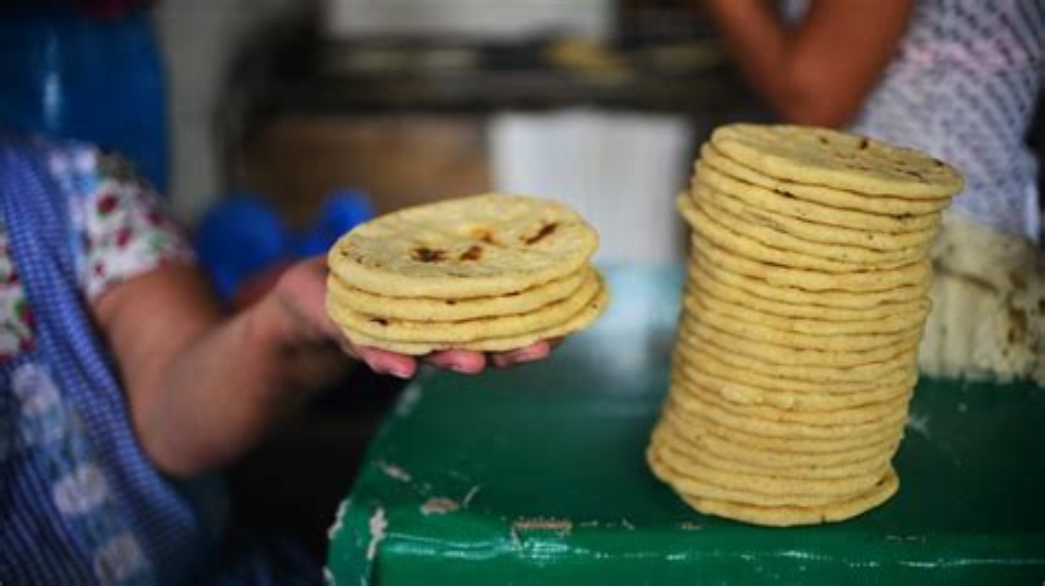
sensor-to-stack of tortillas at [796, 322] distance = 865 mm
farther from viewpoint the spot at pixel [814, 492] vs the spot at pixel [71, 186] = The spot at pixel [71, 186]
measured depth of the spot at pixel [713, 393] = 899 mm
